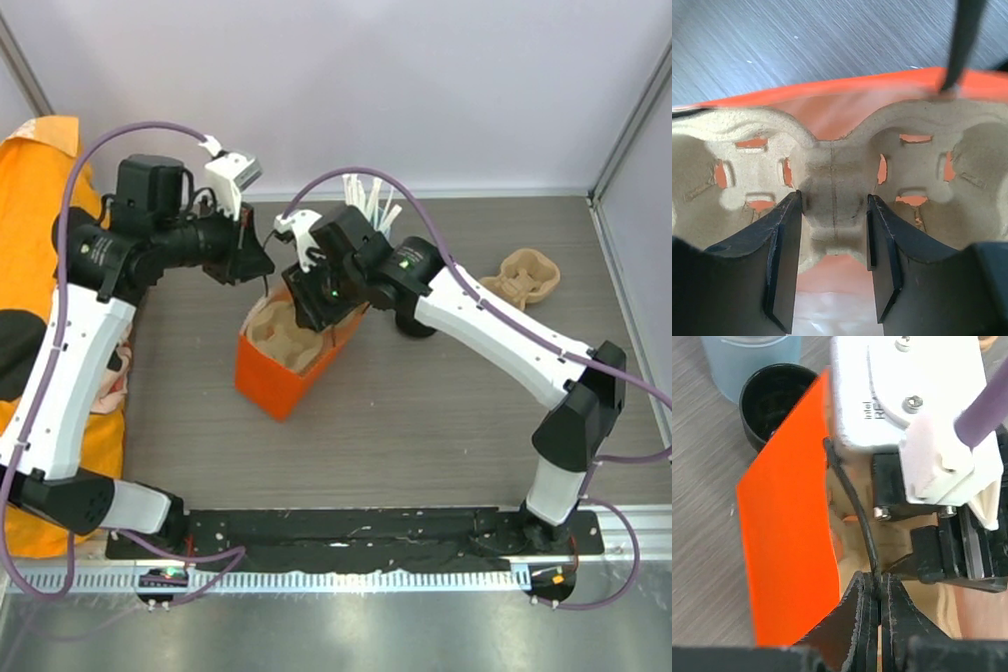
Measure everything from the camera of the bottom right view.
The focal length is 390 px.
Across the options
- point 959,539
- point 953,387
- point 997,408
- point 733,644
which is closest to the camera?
point 997,408

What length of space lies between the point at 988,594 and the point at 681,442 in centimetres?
39.6

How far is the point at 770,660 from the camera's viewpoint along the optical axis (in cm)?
3.3

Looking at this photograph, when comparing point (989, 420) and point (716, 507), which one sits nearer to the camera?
point (989, 420)

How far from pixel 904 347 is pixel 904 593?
0.070m

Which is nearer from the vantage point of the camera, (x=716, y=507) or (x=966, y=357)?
(x=966, y=357)

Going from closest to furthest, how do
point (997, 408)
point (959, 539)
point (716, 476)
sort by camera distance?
point (997, 408) → point (959, 539) → point (716, 476)

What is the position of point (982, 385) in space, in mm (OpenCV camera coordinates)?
(40, -33, 107)

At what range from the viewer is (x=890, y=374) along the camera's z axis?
0.109 m

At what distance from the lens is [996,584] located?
19.0 cm

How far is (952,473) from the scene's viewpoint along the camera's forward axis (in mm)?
81

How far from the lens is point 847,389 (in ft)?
0.362

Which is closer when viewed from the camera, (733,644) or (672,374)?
(733,644)

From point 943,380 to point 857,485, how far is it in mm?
40

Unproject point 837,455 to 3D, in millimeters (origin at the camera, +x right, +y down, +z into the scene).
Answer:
(0, -14, 115)

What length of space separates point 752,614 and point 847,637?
1.315 ft

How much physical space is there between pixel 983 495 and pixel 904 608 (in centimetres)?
6.0

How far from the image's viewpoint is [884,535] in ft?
0.880

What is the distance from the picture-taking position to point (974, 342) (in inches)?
4.41

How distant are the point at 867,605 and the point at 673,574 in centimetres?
40.9

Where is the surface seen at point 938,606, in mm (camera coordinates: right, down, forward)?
(70, 72, 268)

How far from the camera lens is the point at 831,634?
0.084 m

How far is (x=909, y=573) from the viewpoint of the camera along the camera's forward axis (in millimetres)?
218
